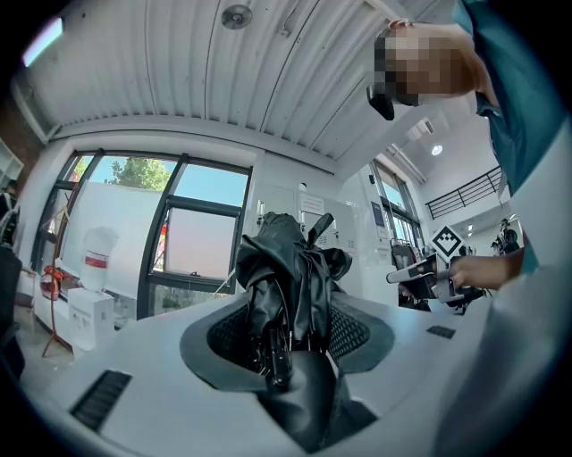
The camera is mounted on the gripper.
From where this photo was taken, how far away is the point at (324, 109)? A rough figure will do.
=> 4 feet or so.
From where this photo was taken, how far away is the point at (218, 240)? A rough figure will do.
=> 5 feet or so.
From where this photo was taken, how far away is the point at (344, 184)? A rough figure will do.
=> 7 feet or so.
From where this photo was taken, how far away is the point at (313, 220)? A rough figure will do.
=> 3 feet or so.
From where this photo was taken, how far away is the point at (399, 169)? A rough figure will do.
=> 15 feet or so.
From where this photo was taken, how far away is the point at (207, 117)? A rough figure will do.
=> 4 feet or so.
